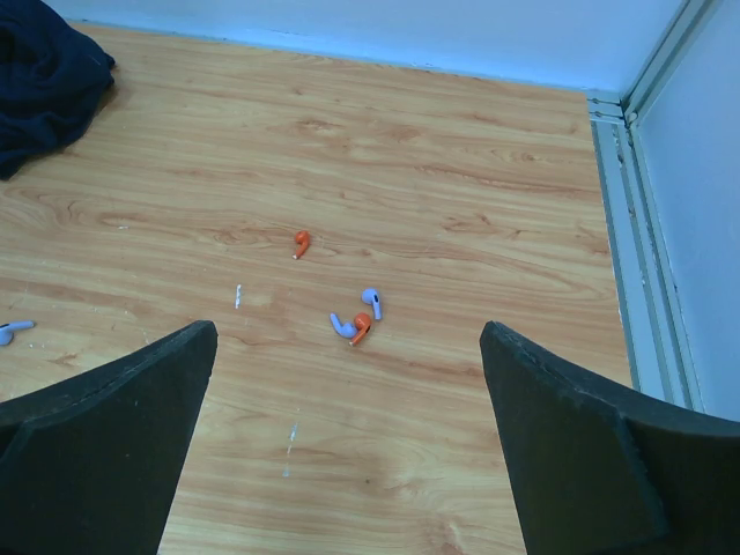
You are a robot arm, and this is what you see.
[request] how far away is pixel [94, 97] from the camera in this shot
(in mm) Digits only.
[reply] 549
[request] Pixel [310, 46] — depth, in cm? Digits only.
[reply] 67.1
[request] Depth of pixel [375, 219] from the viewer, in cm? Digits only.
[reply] 49.8
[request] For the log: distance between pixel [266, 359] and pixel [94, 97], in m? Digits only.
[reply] 0.409
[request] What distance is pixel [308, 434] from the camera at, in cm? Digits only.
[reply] 37.2
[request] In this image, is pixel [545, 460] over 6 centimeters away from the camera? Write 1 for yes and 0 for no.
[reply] 1
